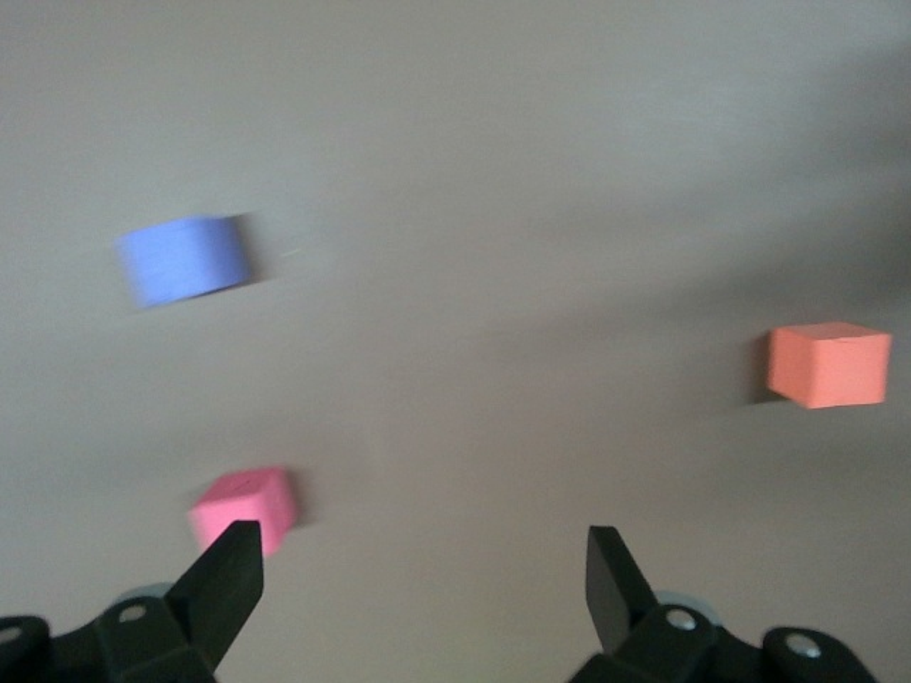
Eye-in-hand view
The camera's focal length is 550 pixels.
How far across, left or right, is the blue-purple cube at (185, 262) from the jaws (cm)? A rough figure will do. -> Estimate: 21cm to the left.
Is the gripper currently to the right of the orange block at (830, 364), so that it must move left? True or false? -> false
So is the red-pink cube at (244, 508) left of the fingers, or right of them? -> left
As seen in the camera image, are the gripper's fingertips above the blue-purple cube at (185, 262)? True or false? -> False.
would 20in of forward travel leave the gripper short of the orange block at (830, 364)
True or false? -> false
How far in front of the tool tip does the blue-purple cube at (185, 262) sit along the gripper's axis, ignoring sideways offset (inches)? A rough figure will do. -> About 11in along the axis.
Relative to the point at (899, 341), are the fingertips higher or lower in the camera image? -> The fingertips are lower in the camera image.
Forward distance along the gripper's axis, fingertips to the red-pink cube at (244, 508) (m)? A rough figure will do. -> 0.31m more.
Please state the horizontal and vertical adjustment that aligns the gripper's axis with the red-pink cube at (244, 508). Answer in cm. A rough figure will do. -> Move the gripper 18cm to the left and 11cm down.
